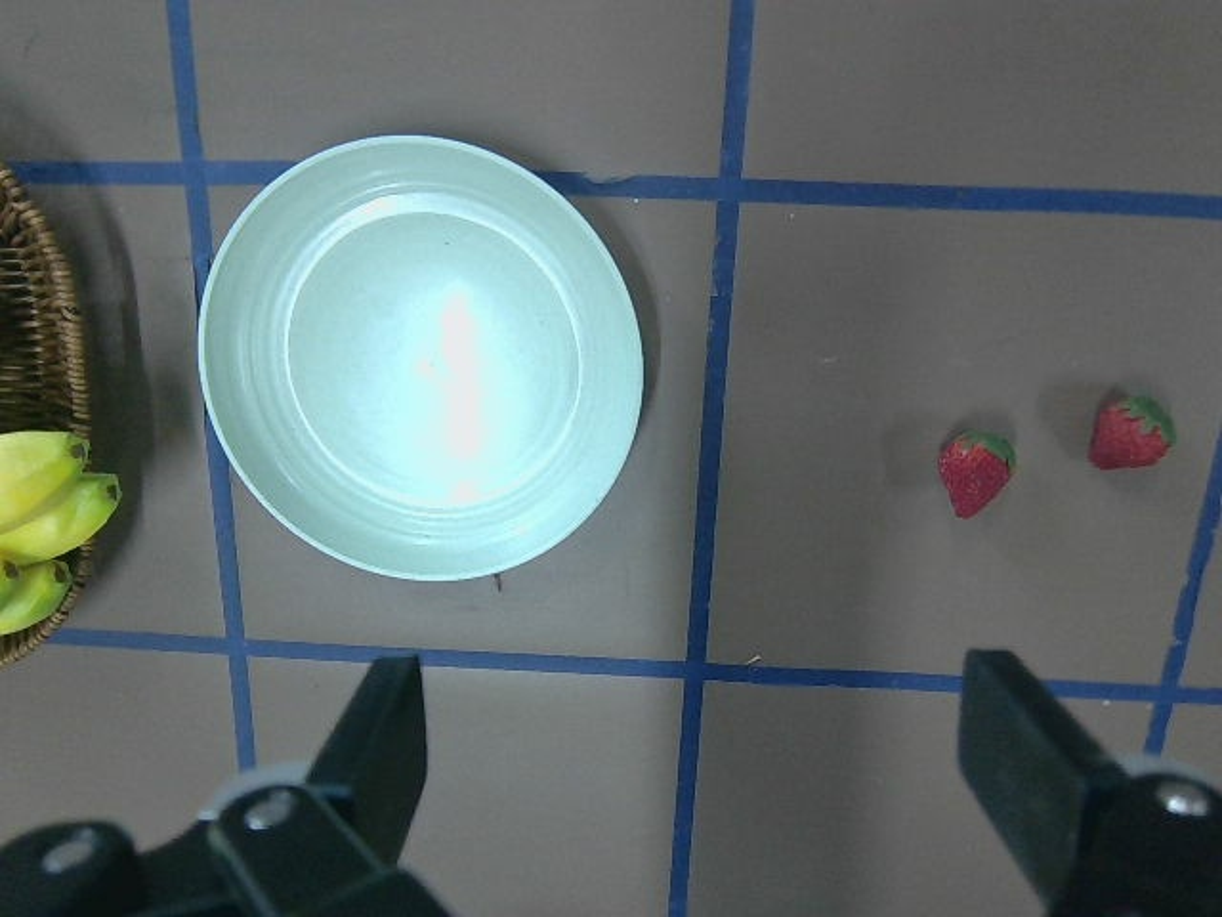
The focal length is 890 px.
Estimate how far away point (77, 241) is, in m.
0.409
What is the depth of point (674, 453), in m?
0.427
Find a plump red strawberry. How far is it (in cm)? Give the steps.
Pixel: (978, 459)
Edges: (949, 492), (1003, 438)
Size in pixels = √((1003 - 949)² + (492 - 438)²) = 76 px
Actual size ≈ 3.3 cm
Distance from the camera = focal length × actual size / size in pixels = 890 × 3.3 / 76 = 38.6 cm
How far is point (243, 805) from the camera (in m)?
0.098
